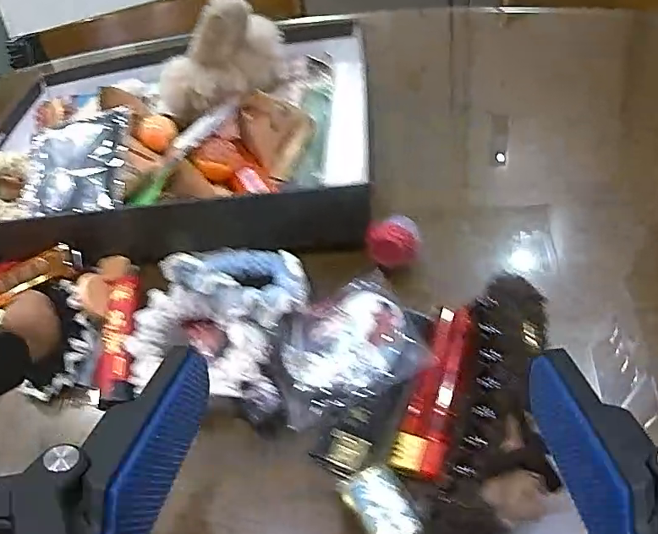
In this image, the depth of the dark bristle brush located at 483,396 is roughly 0.19 metres.
Of pixel 291,311 and pixel 435,177, the one sitting further away is pixel 435,177.
Comparing pixel 50,275 with pixel 504,39, the object at greater depth is pixel 504,39.
The estimated depth of pixel 293,262 from the camera is 0.25 metres.
The direct distance between pixel 50,275 and the dark bristle brush located at 483,396 works out to 0.24 metres.
